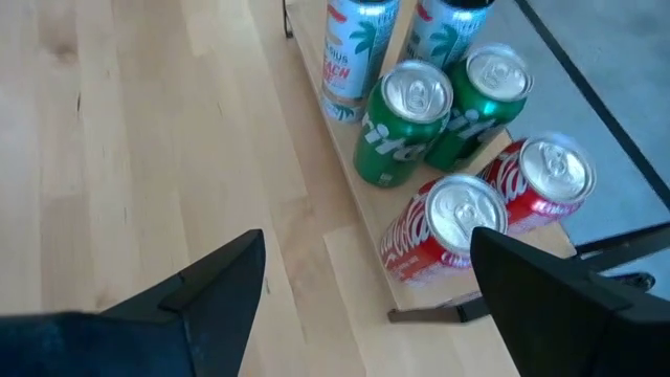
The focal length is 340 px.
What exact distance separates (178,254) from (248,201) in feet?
0.302

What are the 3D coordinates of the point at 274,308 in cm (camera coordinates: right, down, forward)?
(-6.0, 12.3, 34.7)

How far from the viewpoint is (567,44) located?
164.8 cm

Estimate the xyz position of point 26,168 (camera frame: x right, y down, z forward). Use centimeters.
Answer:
(-34.8, -2.3, 38.2)

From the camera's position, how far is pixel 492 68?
0.267 metres

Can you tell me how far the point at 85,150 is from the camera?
0.395 meters

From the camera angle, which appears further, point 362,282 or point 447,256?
point 362,282

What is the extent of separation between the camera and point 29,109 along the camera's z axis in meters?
0.410

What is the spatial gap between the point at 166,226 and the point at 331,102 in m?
0.223

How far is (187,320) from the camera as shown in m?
0.061

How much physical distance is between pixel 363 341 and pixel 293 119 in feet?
0.888

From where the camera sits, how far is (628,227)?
1.298 meters

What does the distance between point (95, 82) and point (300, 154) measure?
0.283 metres

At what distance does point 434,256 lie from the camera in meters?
0.221

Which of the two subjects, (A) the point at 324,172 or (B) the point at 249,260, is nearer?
(B) the point at 249,260

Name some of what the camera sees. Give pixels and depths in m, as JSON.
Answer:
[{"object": "red cans", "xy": [445, 226], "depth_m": 0.216}]

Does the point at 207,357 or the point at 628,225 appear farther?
the point at 628,225

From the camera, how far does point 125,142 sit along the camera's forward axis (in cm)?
40.3
